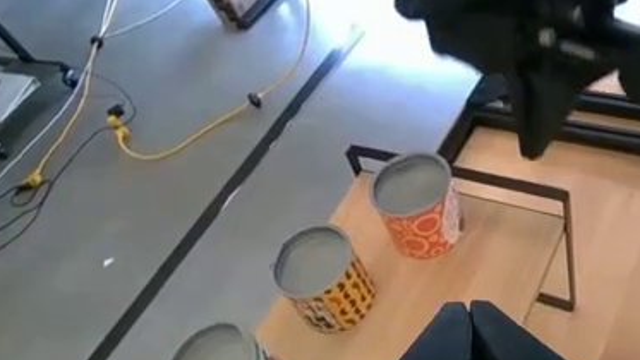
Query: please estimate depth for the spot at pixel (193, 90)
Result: 2732 mm.
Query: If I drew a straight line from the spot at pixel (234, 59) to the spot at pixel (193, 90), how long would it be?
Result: 245 mm.
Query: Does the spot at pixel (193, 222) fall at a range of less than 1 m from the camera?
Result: No.
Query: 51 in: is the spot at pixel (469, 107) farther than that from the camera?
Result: No.
